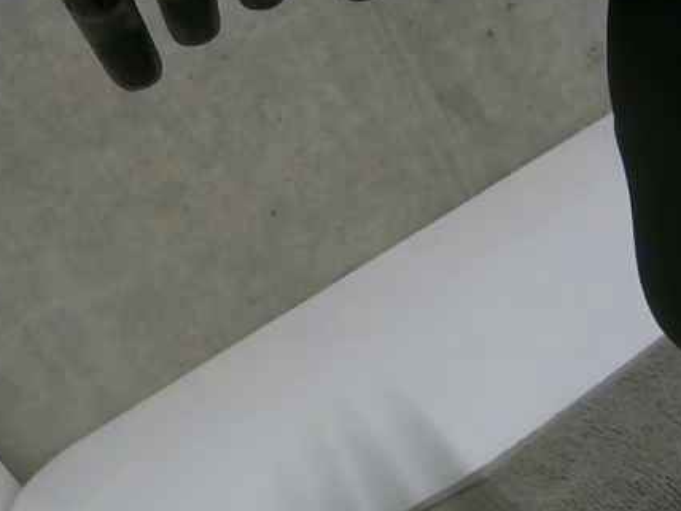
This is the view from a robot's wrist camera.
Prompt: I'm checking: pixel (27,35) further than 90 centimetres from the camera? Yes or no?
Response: no

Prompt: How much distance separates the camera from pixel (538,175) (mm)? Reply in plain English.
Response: In this image, the depth of pixel (538,175) is roughly 671 millimetres.

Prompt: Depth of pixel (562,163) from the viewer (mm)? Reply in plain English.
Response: From the viewpoint of this photo, pixel (562,163) is 669 millimetres away.

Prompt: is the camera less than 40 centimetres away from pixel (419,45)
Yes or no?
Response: no

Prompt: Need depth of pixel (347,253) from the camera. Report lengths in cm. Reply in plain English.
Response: Along the camera's viewing axis, pixel (347,253) is 68.9 centimetres out.

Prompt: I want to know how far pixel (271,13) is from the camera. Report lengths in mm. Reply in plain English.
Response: The distance between the lens and pixel (271,13) is 627 millimetres.

